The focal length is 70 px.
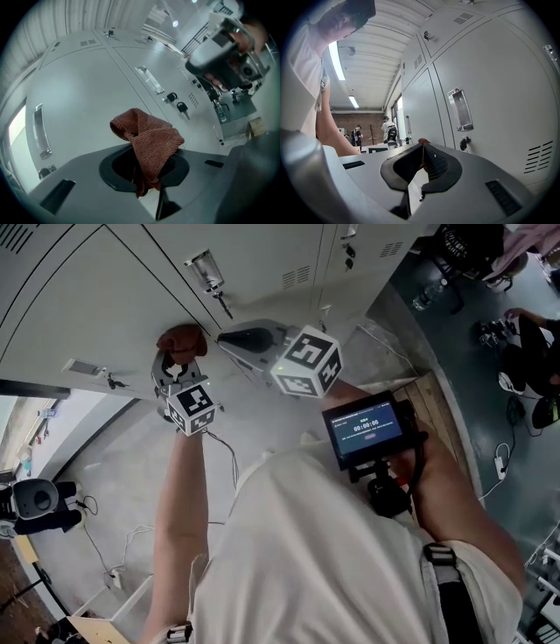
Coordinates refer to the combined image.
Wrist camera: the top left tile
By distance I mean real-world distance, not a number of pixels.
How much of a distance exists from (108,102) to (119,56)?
6.75 inches

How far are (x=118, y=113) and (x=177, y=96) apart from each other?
200 mm

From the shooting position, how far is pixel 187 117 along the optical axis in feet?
0.488

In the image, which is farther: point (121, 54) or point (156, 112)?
point (121, 54)

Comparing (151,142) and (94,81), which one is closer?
(151,142)

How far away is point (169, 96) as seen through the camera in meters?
0.156

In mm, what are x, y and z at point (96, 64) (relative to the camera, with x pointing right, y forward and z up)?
(-118, 135, 128)

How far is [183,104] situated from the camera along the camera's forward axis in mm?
142

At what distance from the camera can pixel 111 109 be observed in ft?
0.383

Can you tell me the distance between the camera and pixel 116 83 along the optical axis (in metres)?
0.138

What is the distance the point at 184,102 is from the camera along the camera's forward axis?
214 mm

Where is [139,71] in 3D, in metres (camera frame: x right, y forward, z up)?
(-0.006, 0.178, 0.119)

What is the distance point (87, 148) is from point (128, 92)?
5.23 inches

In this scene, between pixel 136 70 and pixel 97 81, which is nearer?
pixel 97 81

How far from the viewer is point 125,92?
13.9cm

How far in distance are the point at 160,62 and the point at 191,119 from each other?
272mm

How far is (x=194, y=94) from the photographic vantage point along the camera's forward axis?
27.6cm
